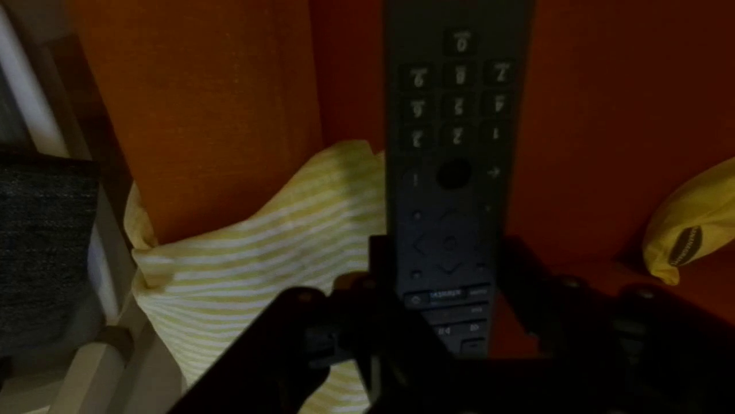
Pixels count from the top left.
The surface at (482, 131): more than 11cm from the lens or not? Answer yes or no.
Yes.

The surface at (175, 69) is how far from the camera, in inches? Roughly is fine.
7in.

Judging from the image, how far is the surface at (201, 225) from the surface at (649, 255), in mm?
484mm.

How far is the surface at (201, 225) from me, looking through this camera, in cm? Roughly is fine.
21cm.

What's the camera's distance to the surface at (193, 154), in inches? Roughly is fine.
8in.

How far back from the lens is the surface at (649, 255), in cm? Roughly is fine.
48cm.

